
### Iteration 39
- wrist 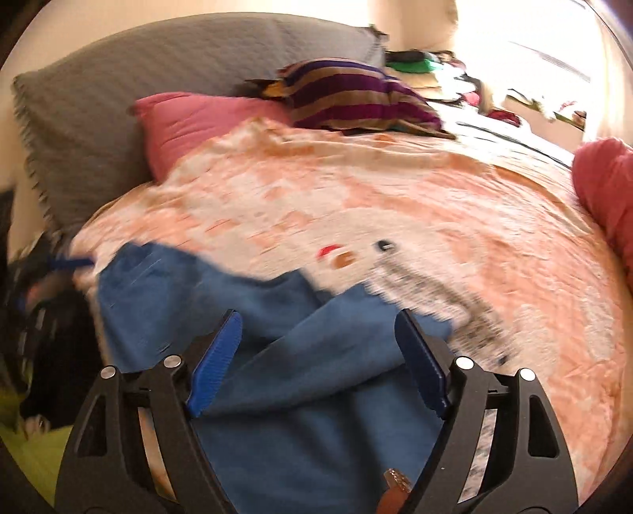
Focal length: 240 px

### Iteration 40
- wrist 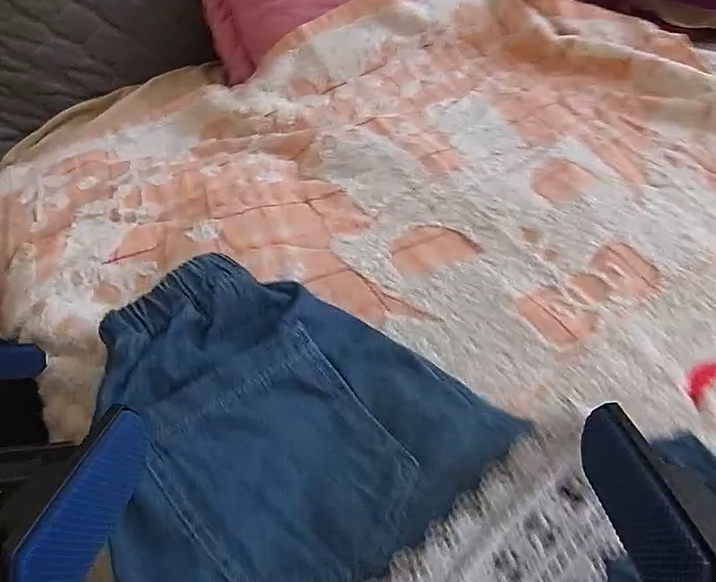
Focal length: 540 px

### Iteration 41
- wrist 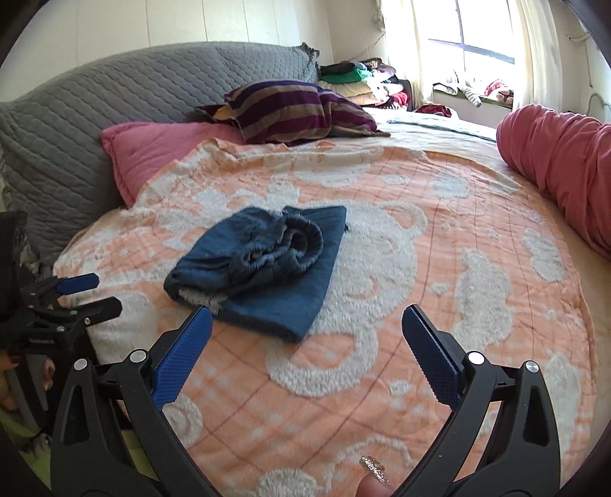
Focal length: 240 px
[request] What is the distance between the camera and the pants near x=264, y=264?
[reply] I'd say 0.248 m.
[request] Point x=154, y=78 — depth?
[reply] About 0.600 m.
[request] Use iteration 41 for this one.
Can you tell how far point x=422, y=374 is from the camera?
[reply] I'd say 0.169 m.
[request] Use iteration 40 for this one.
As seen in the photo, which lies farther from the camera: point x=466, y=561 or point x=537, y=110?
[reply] Point x=537, y=110 is deeper.
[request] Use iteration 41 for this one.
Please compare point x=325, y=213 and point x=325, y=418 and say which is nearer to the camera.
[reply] Closer: point x=325, y=418
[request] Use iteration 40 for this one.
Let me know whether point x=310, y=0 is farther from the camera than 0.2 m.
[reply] Yes.
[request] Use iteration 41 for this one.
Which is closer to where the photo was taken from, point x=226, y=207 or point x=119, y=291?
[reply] Should be point x=119, y=291.
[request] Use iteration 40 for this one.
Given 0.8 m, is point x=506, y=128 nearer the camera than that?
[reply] Yes.
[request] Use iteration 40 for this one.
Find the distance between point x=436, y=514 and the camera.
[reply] I'd estimate 0.217 m.
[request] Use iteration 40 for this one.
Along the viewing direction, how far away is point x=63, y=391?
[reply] The camera is 0.288 m from point x=63, y=391.
